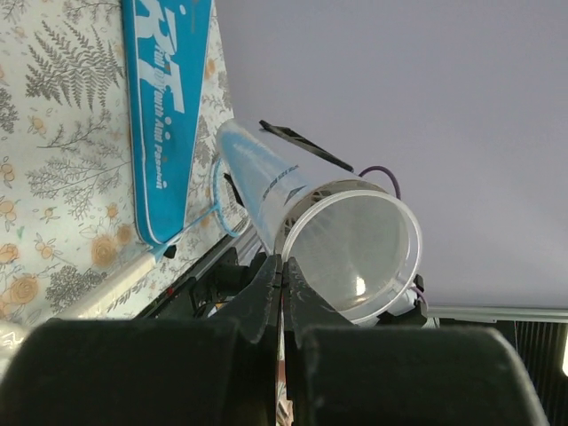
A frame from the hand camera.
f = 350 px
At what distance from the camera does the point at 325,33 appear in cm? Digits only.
78
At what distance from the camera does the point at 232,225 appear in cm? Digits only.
80
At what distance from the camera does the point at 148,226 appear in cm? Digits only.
49
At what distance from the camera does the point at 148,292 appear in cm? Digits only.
51
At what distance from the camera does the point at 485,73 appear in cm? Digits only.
73
